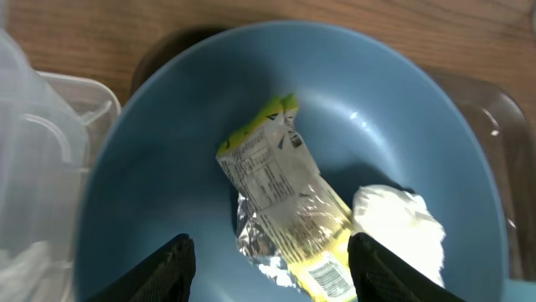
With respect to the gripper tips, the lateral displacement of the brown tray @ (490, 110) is 18.8 cm to the right.
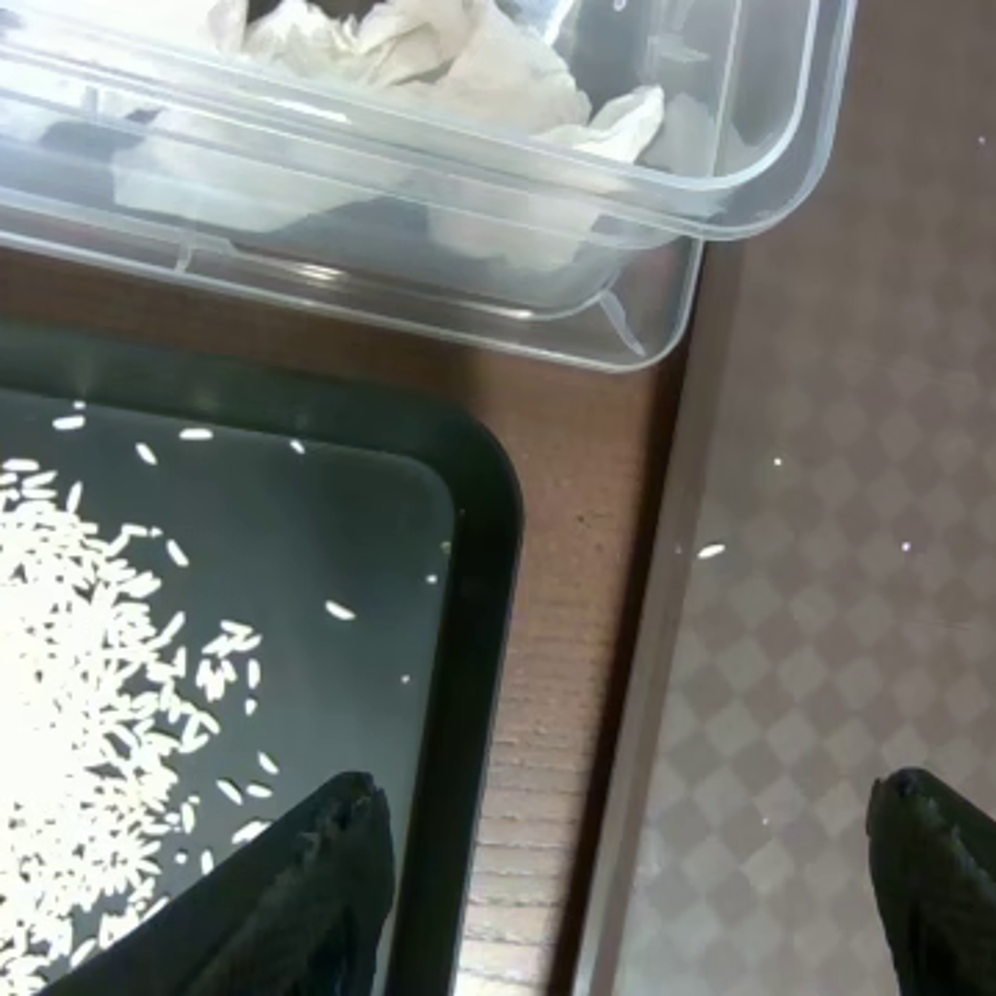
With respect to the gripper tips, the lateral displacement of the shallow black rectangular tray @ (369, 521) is 6.1 cm to the left.
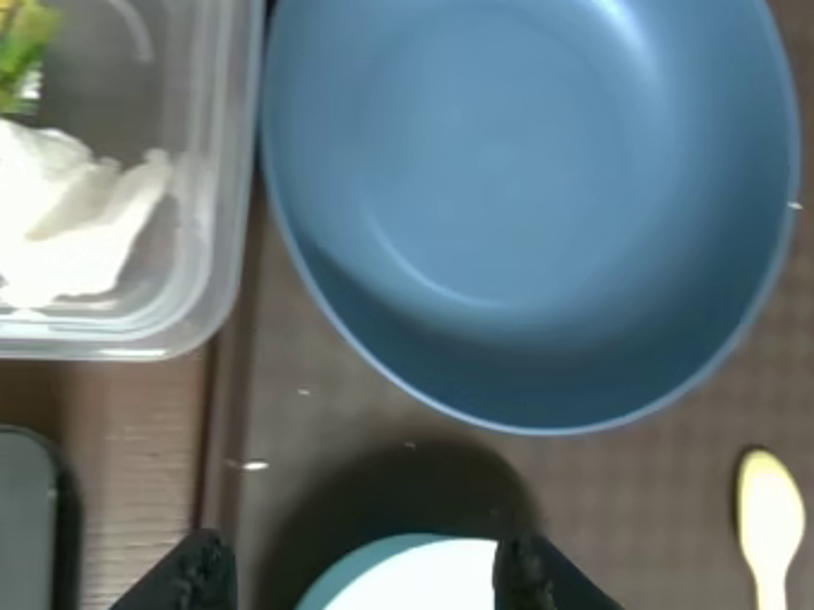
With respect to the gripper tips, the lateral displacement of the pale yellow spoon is 18.0 cm to the right.
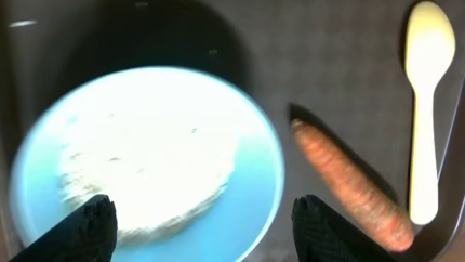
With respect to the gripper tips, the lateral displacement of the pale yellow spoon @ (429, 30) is 13.6 cm to the right.
